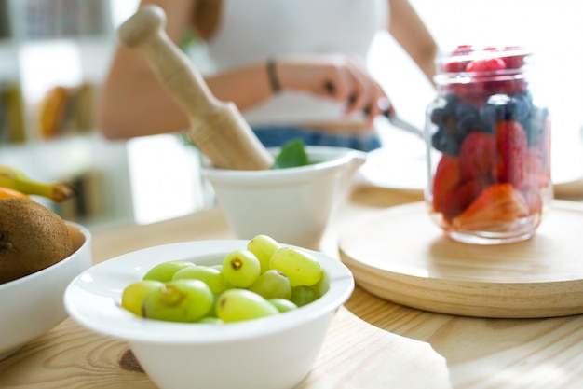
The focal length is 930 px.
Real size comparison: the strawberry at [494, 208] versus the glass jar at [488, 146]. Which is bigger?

the glass jar

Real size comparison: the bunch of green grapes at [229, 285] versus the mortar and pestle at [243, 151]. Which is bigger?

the mortar and pestle

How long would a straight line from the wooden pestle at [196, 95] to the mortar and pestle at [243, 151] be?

around 2.2 inches

